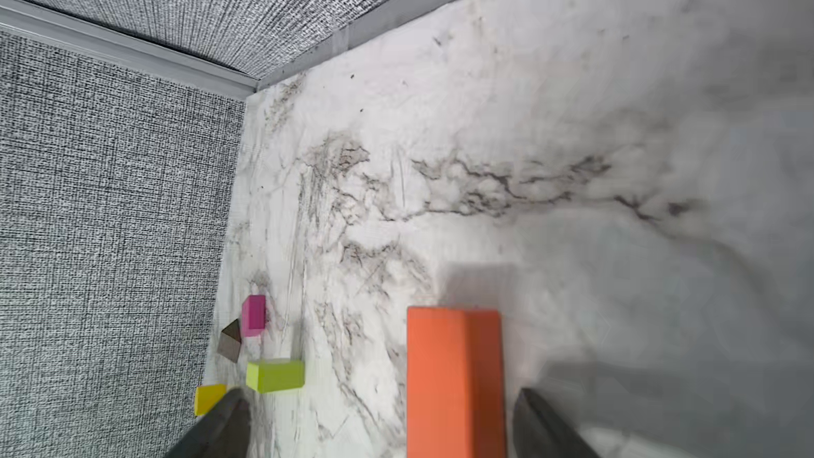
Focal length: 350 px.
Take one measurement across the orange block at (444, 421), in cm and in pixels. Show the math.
True span ≈ 3.0 cm
Edge pixels: (407, 422), (504, 420)
Apparent span = √((504 − 407)² + (422 − 420)²) = 97 px
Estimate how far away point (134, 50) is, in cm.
50.7
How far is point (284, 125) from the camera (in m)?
0.343
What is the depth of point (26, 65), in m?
0.476
